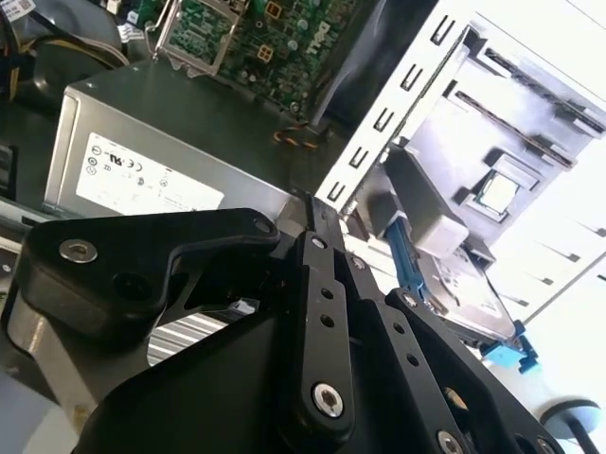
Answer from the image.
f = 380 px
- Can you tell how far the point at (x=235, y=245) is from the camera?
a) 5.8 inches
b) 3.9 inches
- b
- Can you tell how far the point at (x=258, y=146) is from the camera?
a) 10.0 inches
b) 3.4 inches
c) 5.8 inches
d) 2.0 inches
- a
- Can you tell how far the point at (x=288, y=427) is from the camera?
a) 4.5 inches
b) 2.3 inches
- b
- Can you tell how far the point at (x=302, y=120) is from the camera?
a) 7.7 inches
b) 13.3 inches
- b
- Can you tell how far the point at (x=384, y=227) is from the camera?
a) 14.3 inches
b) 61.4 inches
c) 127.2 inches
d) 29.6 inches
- a
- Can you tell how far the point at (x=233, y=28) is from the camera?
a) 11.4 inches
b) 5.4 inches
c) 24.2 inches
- a
